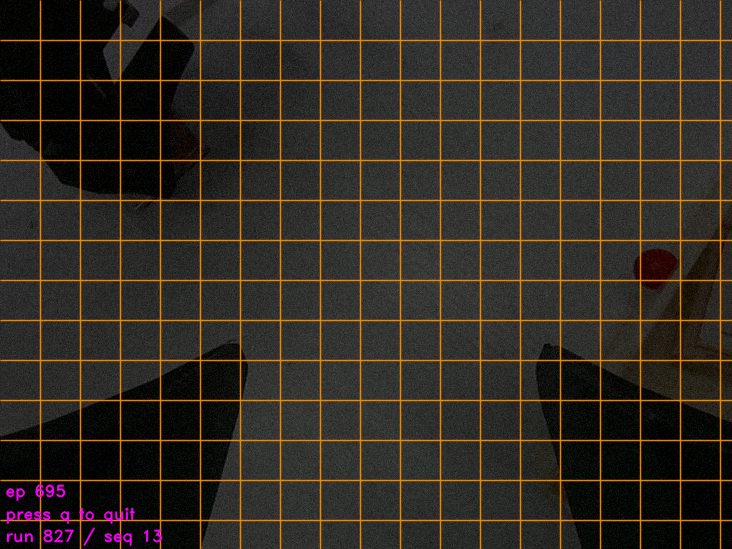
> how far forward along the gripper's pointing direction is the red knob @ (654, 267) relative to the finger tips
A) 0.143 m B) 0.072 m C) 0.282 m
B) 0.072 m
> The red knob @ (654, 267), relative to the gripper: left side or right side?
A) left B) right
B) right
